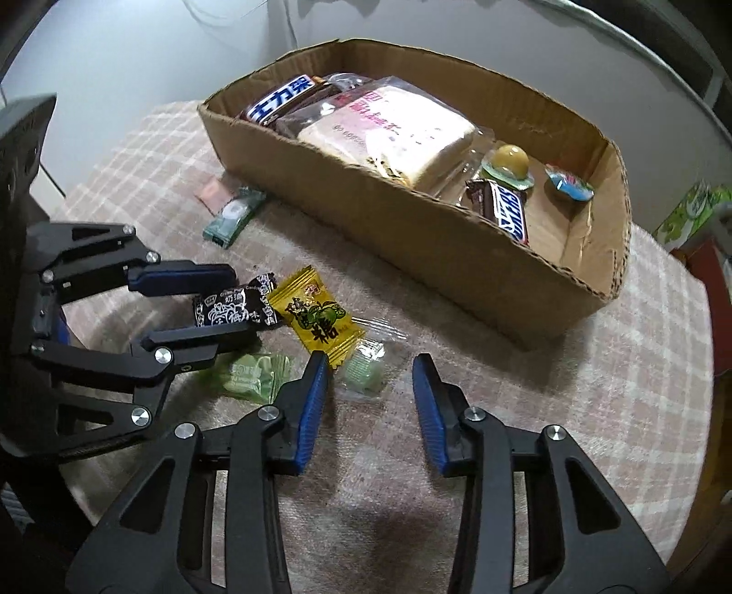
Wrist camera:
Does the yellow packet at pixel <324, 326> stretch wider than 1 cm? yes
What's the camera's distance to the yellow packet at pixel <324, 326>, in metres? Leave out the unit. 0.129
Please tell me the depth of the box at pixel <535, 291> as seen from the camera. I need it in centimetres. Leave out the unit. 8.9
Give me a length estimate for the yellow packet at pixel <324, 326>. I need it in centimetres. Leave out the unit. 4.7
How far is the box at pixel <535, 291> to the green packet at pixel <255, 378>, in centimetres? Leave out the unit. 12.4
